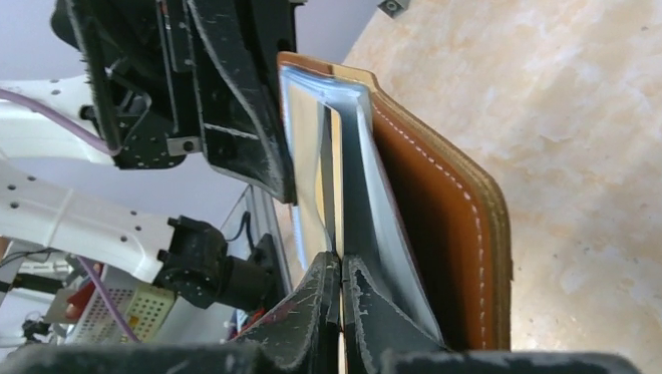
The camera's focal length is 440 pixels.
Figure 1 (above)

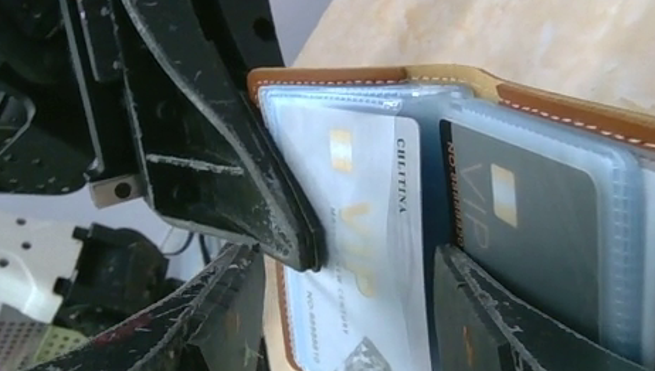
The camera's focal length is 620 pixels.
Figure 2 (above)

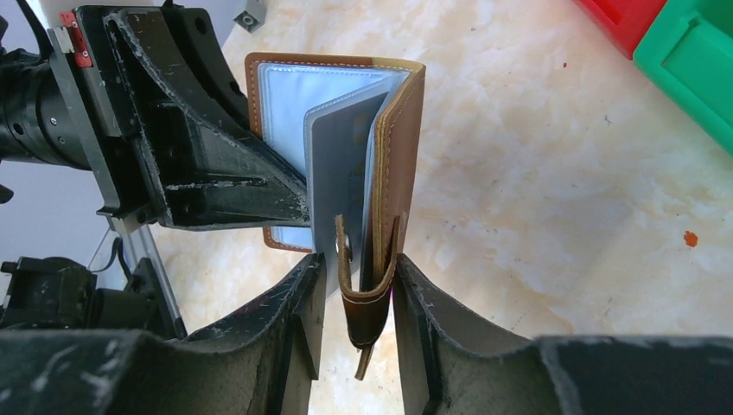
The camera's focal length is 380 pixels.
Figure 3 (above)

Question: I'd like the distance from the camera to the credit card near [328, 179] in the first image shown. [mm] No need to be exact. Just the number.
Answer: 150

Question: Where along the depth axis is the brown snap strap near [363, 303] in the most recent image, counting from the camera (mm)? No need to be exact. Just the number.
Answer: 119

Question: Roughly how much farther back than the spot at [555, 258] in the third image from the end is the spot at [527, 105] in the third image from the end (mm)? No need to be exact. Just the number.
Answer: 73

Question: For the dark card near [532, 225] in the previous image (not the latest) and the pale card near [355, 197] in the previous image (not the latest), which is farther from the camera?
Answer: pale card

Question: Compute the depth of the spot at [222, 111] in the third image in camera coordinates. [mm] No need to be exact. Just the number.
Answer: 167

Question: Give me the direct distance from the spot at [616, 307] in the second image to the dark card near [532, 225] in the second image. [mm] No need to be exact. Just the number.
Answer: 21

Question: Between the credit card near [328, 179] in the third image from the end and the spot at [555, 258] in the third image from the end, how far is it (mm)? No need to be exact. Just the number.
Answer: 189

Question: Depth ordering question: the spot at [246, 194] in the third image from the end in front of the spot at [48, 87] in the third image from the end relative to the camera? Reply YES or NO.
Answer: NO

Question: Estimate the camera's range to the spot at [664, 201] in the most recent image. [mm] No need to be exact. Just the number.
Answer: 177

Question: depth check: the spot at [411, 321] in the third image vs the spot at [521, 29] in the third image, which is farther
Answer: spot at [521, 29] in the third image

